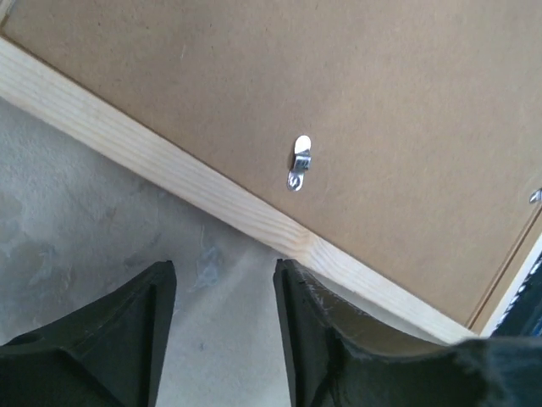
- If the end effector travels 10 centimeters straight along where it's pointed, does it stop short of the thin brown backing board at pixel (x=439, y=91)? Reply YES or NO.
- NO.
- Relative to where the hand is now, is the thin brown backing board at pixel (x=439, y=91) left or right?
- right
